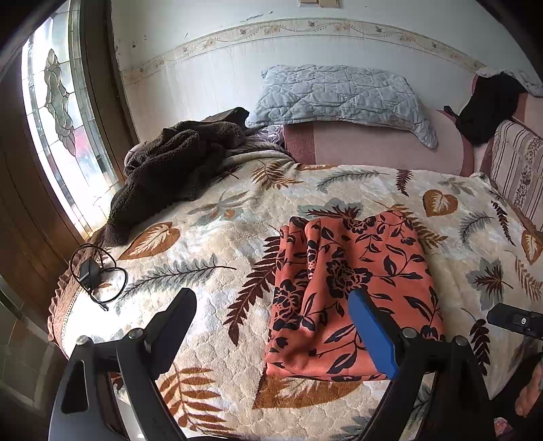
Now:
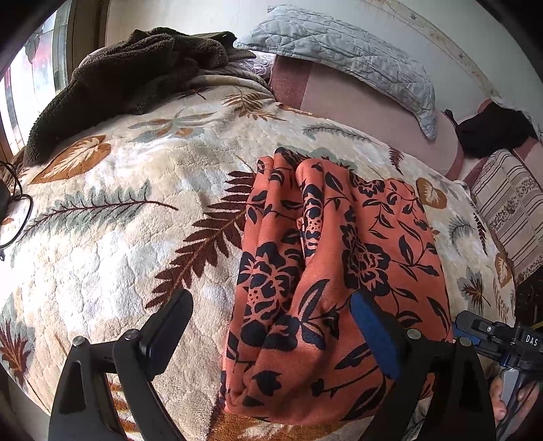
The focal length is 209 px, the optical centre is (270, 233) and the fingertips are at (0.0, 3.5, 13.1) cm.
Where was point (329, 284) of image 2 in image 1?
[316, 295]
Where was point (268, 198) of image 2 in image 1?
[286, 254]
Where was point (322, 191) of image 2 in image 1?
[318, 243]
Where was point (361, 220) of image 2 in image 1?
[353, 253]
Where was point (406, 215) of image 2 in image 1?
[393, 238]
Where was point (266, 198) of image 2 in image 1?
[285, 254]
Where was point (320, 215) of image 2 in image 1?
[314, 258]
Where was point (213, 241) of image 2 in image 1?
[259, 284]
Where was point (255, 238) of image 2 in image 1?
[279, 279]
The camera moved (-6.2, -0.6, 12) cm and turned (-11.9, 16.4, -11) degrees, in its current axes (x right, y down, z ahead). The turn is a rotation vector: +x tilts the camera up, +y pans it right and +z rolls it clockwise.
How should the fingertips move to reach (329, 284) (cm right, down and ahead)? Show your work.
In image 1: (316, 295)
Lens distortion: small
Corrected for the turn = (316, 295) rotated by (11.9, -16.4, 11) degrees = (247, 251)
Disparity in x = 247 − 329 = -82 px
Pixels from centre = 247 − 270 = -23 px
Depth = (focal length × move right − pixels from centre × move ahead) / disparity = (209 × (-6.2) − (-23) × 12) / (-82) = (-1295.8 − (-276)) / (-82) = -1019.8 / (-82) = 12.4 cm
Right of the camera ≈ 3.7 cm
Down from the camera ≈ 3.2 cm
From the fingertips = (right, down, depth) − fingertips = (3.7, 3.2, 12.4) − (0.0, 3.5, 13.1) = (3.7, -0.3, -0.7) cm
If I closed now, would that point be between the fingertips? maybe
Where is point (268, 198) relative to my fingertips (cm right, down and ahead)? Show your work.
In image 1: (286, 254)
Lens distortion: small
Corrected for the turn = (286, 254) rotated by (11.9, -16.4, 11) degrees = (225, 207)
Disparity in x = 225 − 268 = -43 px
Pixels from centre = 225 − 270 = -45 px
Depth = (focal length × move right − pixels from centre × move ahead) / disparity = (209 × (-6.2) − (-45) × 12) / (-43) = (-1295.8 − (-540)) / (-43) = -755.8 / (-43) = 17.6 cm
Right of the camera = (x − centre x) × depth / focal length = (268 − 270) × 17.6 / 209 = -0.2 cm
Down from the camera = (y − centre y) × depth / focal length = (198 − 233) × 17.6 / 209 = -2.9 cm
From the fingertips = (right, down, depth) − fingertips = (-0.2, -2.9, 17.6) − (0.0, 3.5, 13.1) = (-0.2, -6.4, 4.5) cm
If I closed now, would that point be between the fingertips? no
